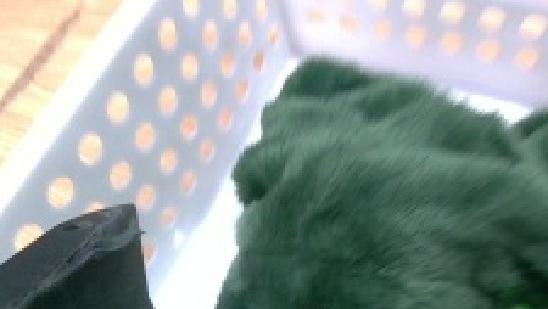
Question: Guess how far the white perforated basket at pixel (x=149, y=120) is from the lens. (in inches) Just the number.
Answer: 7.1

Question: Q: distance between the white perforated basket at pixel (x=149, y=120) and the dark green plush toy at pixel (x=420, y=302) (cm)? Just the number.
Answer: 10.5

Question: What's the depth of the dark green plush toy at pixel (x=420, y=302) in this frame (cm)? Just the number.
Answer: 12.5

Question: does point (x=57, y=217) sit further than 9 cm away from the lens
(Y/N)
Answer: Y.

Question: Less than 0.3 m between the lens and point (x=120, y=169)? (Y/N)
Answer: Y.

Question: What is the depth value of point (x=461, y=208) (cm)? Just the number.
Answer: 12.9

